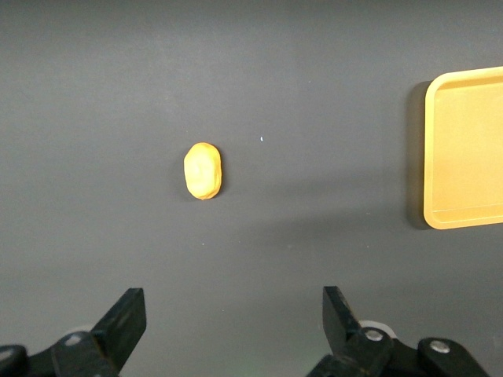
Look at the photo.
Input: what depth is the tray near [464, 149] at
Answer in cm. Answer in JSON.
Output: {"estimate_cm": 52.4}
Input: How wide does the potato near [203, 170] measure in cm? Answer in JSON.
Output: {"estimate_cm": 6.1}
Input: What's the real length of the potato near [203, 170], longest dimension in cm? Answer in JSON.
Output: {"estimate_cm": 9.1}
